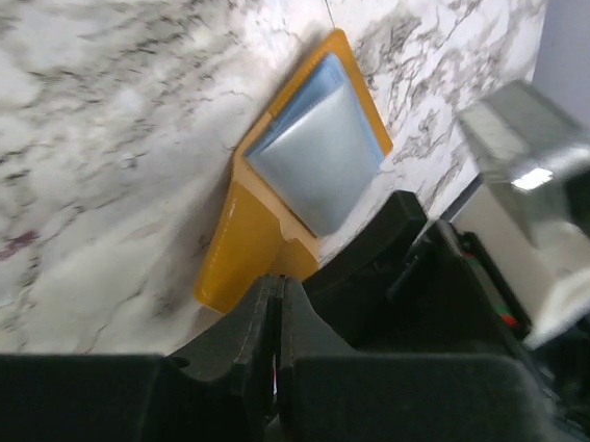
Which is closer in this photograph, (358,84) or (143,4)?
(143,4)

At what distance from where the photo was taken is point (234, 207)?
0.616 ft

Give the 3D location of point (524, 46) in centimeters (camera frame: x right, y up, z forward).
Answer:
(26.3, 20.0, 46.7)

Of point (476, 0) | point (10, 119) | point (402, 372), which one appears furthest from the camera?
point (476, 0)

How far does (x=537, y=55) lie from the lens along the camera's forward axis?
53.6 cm

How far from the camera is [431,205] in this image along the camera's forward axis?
413 mm

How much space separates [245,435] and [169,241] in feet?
0.418

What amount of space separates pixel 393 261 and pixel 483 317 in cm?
5.0

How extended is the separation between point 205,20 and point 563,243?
0.157m

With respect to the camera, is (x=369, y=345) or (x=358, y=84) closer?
(x=369, y=345)

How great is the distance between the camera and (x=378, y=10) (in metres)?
0.251

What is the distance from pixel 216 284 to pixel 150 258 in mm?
34

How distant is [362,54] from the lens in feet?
0.830

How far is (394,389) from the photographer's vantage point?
0.032 m

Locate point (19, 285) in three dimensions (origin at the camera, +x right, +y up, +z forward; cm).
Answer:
(-10.1, -2.4, 14.7)

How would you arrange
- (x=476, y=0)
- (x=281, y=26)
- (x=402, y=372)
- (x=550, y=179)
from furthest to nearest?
(x=476, y=0), (x=281, y=26), (x=550, y=179), (x=402, y=372)

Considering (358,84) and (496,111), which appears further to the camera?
(358,84)

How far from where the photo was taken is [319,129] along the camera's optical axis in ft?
0.705

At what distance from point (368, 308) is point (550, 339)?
78mm

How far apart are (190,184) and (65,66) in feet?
0.227

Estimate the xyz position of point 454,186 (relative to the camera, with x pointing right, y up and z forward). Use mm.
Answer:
(174, 37, 445)

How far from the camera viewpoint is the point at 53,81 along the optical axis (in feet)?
0.446

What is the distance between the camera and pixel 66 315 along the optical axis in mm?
164
